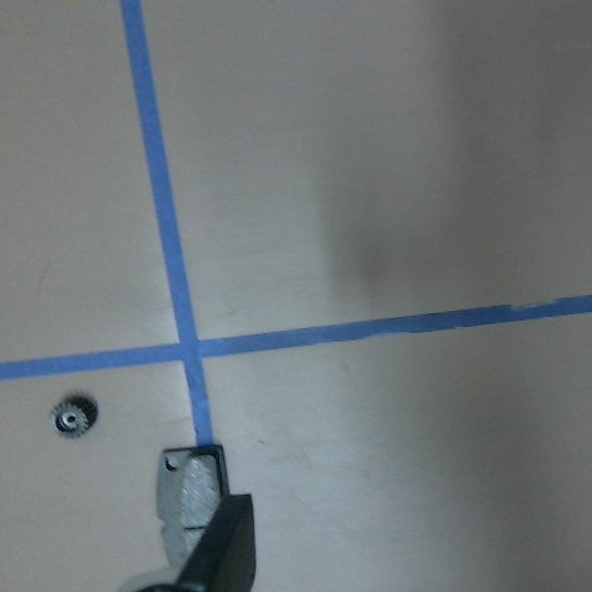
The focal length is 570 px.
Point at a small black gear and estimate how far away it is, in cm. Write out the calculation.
Pixel: (74, 416)
Edge pixels: (58, 431), (90, 399)
Size in the image = sqrt((90 - 58)**2 + (431 - 399)**2) = 45 px
Actual size ~ 2.4 cm
Distance = focal length * actual size / size in the image = 570 * 2.4 / 45 = 30.4 cm
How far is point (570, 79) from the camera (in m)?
0.293
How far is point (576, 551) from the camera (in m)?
0.342
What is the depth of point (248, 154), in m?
0.295
